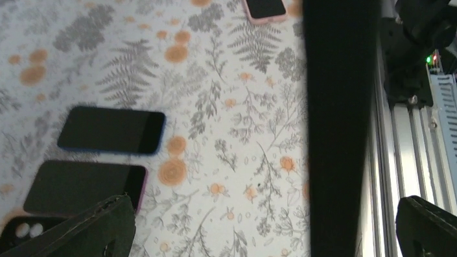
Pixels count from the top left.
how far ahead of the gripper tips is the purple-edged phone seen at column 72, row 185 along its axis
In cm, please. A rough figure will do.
That'd be 22 cm.

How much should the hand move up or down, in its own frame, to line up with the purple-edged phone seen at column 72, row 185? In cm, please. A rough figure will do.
You'd move 18 cm down.

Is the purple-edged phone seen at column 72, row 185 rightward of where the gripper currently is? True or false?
false

